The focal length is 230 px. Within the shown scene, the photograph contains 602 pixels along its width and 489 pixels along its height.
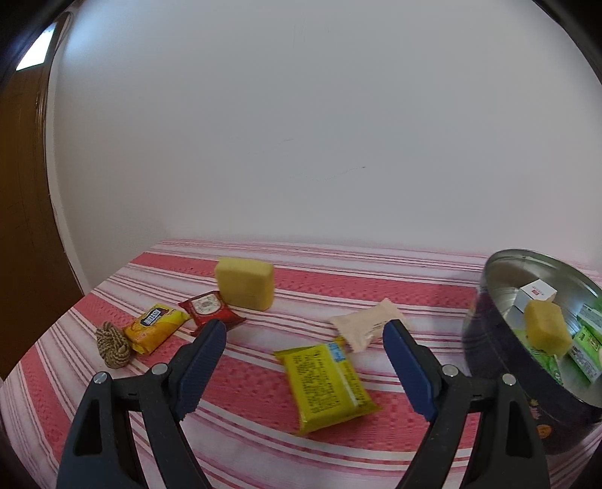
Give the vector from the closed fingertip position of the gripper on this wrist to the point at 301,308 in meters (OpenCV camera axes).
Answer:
(-0.004, 0.027, 0.136)

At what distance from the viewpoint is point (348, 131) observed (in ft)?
1.089

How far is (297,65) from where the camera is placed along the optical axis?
0.291 metres

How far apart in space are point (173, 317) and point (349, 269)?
24.7cm

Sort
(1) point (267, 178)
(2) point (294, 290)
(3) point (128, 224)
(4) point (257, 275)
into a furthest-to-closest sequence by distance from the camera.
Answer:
1. (3) point (128, 224)
2. (1) point (267, 178)
3. (2) point (294, 290)
4. (4) point (257, 275)

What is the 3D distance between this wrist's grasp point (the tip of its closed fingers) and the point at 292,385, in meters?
0.068

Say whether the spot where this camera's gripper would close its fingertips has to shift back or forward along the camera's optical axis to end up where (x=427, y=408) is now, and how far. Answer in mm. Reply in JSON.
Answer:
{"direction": "back", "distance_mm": 72}

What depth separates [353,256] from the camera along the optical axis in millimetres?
374

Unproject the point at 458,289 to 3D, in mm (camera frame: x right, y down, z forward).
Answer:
(210, 46, 266)

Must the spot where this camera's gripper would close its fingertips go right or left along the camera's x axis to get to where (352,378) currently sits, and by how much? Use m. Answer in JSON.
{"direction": "right", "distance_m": 0.036}

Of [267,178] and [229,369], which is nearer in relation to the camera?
[229,369]

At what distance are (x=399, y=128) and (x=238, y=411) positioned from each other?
41.4 cm

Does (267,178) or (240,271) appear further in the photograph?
(267,178)

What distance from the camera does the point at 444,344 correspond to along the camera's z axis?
19.1 cm

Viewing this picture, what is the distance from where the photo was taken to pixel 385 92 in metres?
0.284

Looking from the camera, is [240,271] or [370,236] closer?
[240,271]

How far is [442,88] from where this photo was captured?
251 millimetres

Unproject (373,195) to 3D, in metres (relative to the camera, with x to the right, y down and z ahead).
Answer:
(0.115, -0.101, 0.372)

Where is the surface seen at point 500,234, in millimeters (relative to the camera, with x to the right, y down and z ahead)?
(378, -40, 332)

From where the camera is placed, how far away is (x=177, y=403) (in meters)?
0.055

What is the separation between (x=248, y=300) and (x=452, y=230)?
35.8cm

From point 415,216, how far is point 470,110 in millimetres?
221

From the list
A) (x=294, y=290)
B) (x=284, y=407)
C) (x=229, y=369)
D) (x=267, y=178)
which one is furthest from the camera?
(x=267, y=178)

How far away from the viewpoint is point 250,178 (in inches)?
16.19

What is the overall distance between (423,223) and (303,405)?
0.351m

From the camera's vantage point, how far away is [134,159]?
17.68 inches

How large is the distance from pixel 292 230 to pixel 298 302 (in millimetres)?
195
